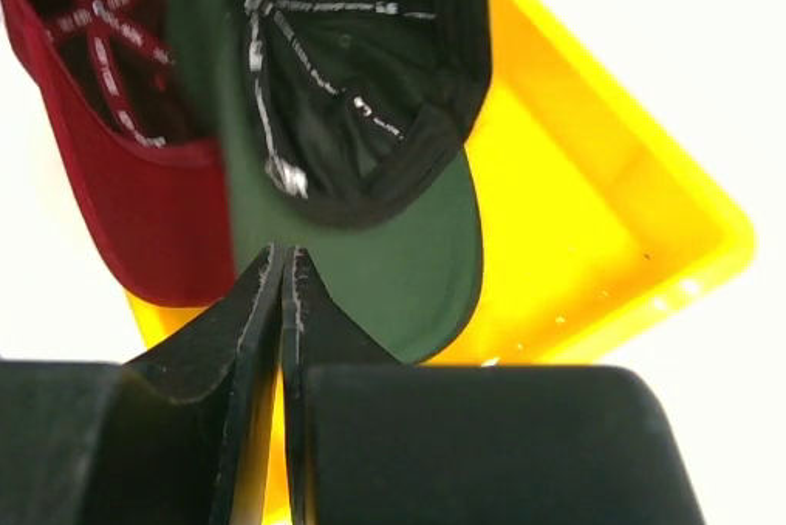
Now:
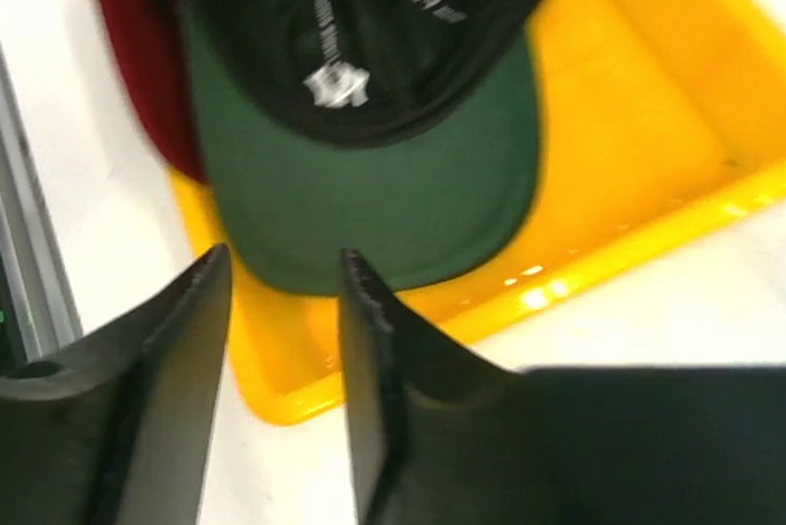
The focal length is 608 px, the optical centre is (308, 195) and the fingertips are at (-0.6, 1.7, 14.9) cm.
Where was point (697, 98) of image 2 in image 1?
[612, 198]
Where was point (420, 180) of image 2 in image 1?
[372, 276]
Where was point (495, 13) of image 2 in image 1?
[433, 127]
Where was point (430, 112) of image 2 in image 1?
[381, 207]
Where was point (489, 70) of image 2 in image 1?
[432, 179]
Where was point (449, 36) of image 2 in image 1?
[390, 142]
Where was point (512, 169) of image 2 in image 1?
[457, 268]
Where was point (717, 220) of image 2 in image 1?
[650, 317]
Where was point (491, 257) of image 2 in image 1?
[443, 351]
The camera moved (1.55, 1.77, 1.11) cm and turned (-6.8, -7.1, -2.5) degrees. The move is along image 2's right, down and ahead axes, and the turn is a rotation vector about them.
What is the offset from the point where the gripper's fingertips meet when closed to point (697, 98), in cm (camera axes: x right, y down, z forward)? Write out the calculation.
Match in image 1: (612, 198)
Lens distortion: small
With the camera's turn undone = (612, 198) rotated by (6.8, 7.1, 2.5) degrees = (716, 139)
Parallax in y = 139 - 98 = 41 px
Pixels from centre = 139 - 195 = -56 px
Depth = (focal length * move down - pixels from centre * move ahead) / parallax = (608 * 1.77 - (-56) * 1.11) / 41 = (1076.16 - (-62.16)) / 41 = 1138.32 / 41 = 27.8 cm
Right of the camera: about 18.0 cm
Down from the camera: about -4.5 cm
Offset = (right, down, depth) - fingertips = (18.0, -4.5, 27.8) - (-0.6, 1.7, 14.9) = (18.6, -6.2, 12.9) cm
Between the fingers? no
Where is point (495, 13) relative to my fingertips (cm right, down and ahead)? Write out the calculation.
Match in image 1: (433, 127)
Lens distortion: small
With the camera's turn undone = (433, 127) rotated by (6.8, 7.1, 2.5) degrees = (522, 56)
Parallax in y = 56 - 13 = 43 px
Pixels from centre = 56 - 195 = -139 px
Depth = (focal length * move down - pixels from centre * move ahead) / parallax = (608 * 1.77 - (-139) * 1.11) / 43 = (1076.16 - (-154.29)) / 43 = 1230.45 / 43 = 28.6 cm
Right of the camera = (x - centre x) * depth / focal length = (495 - 308) * 28.6 / 608 = 8.8 cm
Down from the camera = (y - centre y) * depth / focal length = (13 - 195) * 28.6 / 608 = -8.6 cm
Offset = (right, down, depth) - fingertips = (8.8, -8.6, 28.6) - (-0.6, 1.7, 14.9) = (9.4, -10.3, 13.7) cm
Between the fingers? no
